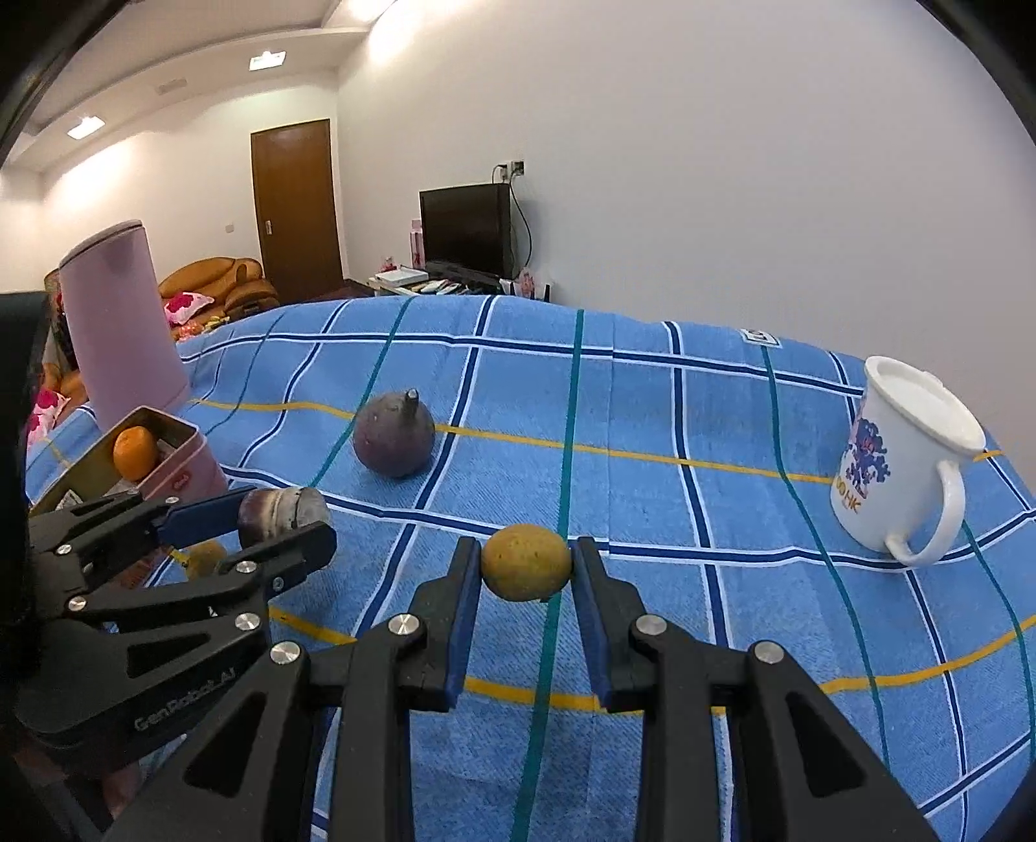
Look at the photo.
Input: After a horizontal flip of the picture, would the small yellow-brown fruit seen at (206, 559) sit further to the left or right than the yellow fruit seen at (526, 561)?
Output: right
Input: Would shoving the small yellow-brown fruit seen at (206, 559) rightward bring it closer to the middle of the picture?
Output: yes
